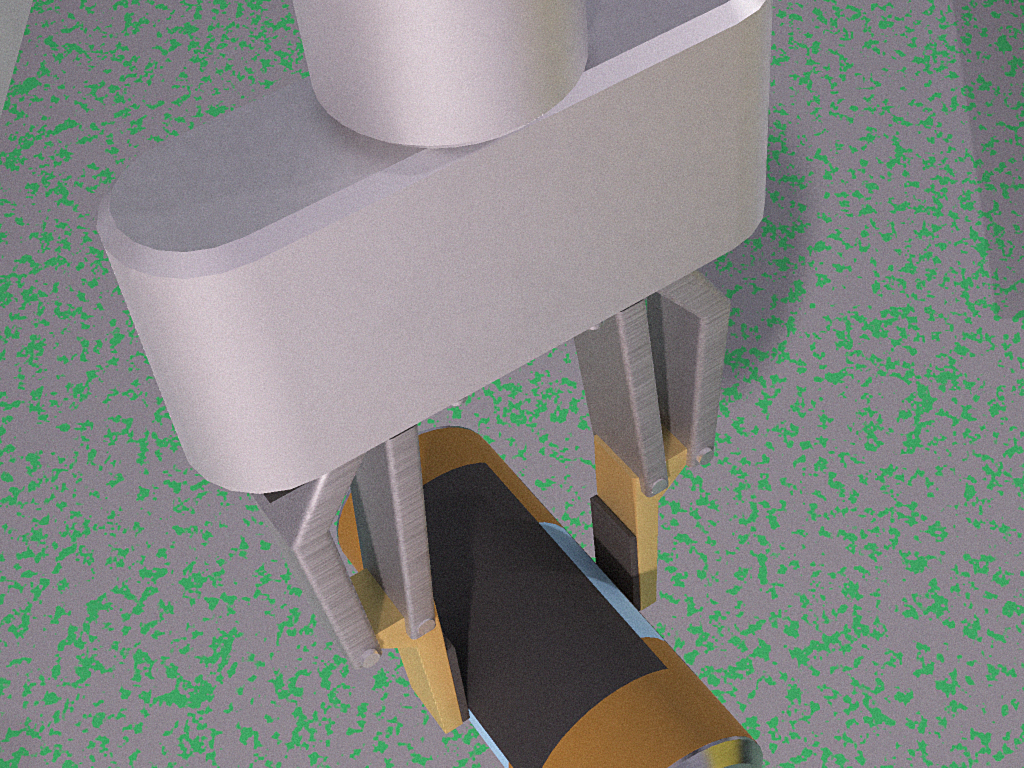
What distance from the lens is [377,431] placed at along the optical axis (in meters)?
0.29

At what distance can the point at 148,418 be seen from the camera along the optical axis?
59.1 cm

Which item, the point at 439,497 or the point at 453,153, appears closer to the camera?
the point at 453,153

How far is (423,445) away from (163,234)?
186 mm

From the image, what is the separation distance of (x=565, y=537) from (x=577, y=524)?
0.514 feet

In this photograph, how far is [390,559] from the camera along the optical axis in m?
0.34

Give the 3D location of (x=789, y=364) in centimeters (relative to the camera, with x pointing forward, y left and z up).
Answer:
(60.3, -10.9, 0.8)

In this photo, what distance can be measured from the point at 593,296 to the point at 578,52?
2.35 inches

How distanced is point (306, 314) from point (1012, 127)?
473 millimetres

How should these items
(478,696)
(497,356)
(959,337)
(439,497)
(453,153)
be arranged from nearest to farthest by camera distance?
1. (453,153)
2. (497,356)
3. (478,696)
4. (439,497)
5. (959,337)

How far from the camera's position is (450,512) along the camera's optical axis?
41.4cm

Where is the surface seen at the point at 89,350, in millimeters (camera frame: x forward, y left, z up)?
(604, 167, 13)

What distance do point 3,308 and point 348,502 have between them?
9.74 inches

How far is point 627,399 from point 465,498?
80mm

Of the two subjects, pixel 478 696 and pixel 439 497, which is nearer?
pixel 478 696

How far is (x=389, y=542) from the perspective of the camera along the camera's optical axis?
1.111 feet

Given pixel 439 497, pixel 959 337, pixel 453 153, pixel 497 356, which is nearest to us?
pixel 453 153

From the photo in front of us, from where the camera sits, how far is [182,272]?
25.0cm

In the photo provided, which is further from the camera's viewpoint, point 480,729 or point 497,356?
point 480,729

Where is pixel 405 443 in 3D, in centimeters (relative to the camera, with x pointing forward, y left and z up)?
(31.2, 2.2, -1.2)

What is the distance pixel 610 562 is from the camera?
413mm

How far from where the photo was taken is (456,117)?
0.25m

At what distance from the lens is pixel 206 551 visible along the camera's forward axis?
0.57 metres
